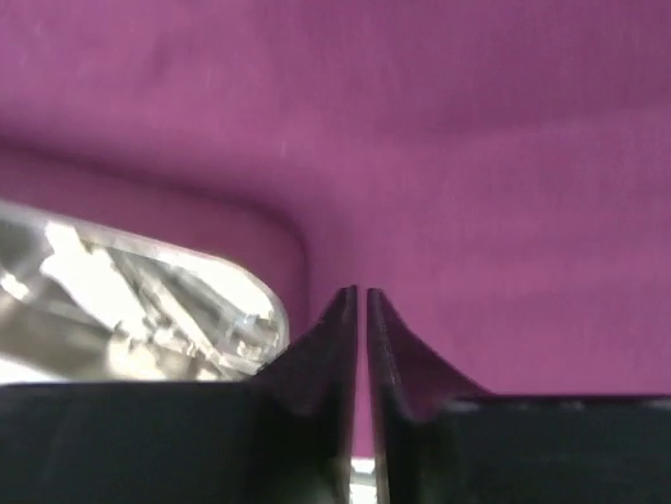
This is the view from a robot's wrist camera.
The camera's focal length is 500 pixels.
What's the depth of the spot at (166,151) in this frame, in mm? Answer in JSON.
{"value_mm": 222}
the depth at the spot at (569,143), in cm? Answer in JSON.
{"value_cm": 15.9}
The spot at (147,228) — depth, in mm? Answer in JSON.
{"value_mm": 207}
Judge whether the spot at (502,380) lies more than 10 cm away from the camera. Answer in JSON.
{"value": true}
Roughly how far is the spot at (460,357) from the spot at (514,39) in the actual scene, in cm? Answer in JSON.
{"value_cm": 16.0}
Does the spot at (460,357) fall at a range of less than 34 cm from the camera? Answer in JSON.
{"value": true}
